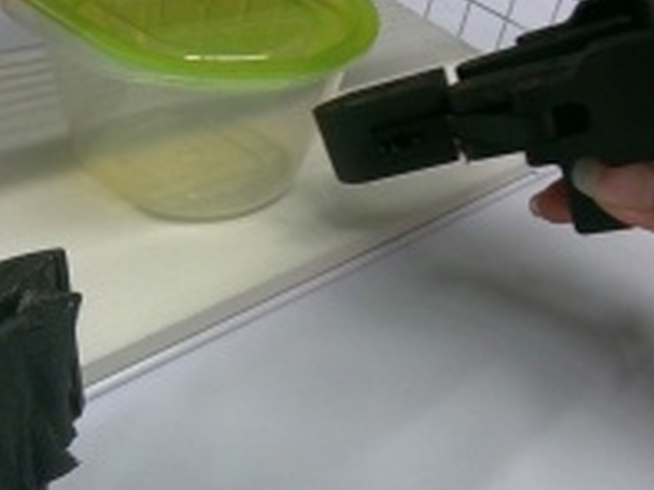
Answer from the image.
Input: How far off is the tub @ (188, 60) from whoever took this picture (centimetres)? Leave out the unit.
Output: 18.9
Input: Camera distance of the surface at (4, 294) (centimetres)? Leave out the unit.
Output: 7.7
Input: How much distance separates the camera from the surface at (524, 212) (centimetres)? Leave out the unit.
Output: 30.2
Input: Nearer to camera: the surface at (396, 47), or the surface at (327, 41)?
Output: surface at (327, 41)
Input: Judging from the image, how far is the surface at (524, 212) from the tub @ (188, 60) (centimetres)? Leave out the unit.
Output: 16.8
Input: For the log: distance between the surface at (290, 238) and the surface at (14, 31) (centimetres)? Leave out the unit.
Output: 15.7
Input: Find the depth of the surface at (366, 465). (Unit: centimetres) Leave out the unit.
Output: 19.1
